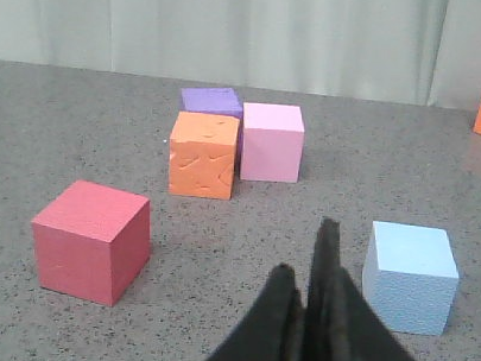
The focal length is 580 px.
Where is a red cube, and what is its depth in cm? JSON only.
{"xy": [92, 232], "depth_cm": 40.6}
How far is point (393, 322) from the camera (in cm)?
44.1
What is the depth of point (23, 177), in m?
0.559
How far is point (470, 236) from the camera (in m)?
0.568
